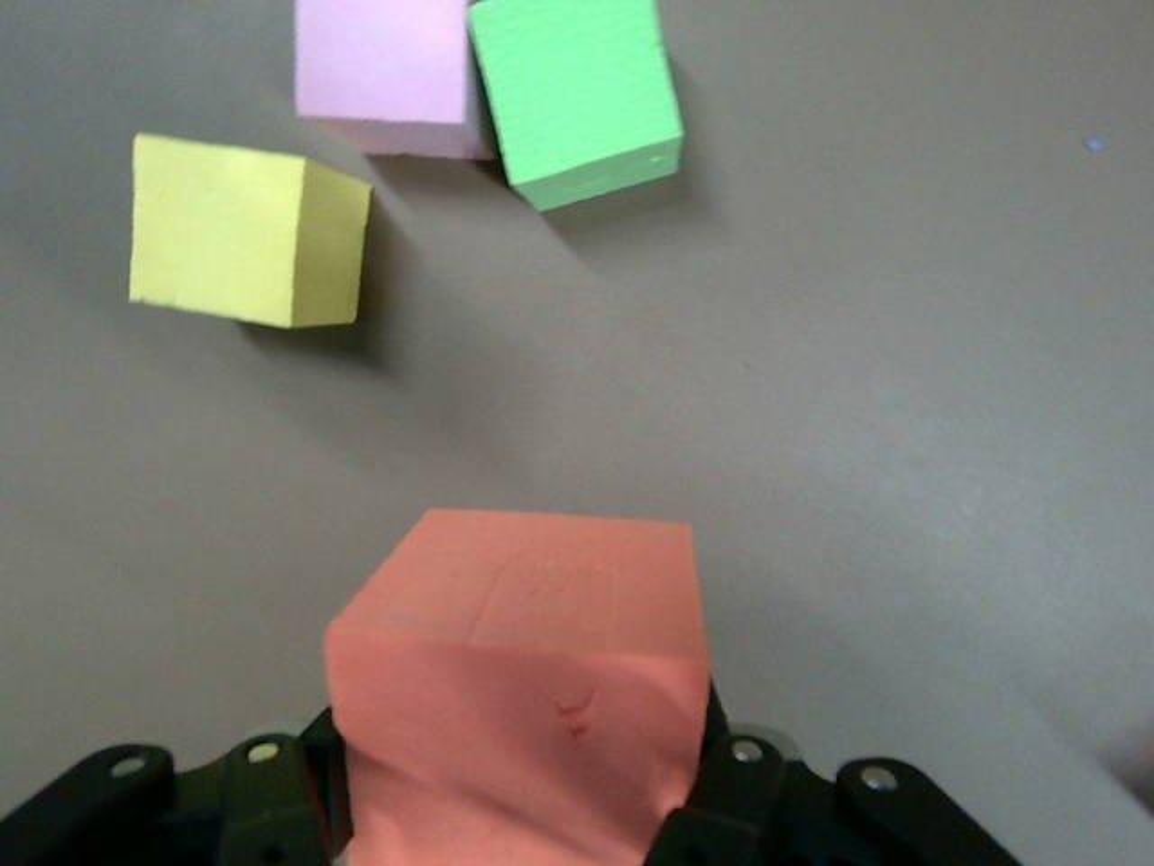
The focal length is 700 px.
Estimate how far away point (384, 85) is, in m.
0.24
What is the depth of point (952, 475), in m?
0.31
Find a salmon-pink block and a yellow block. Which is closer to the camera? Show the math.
Salmon-pink block: at (518, 663), depth ≈ 10.9 cm
Yellow block: at (249, 235), depth ≈ 24.9 cm
Compare the depths: 10.9 < 24.9
Closer: salmon-pink block
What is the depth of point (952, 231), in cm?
28.9
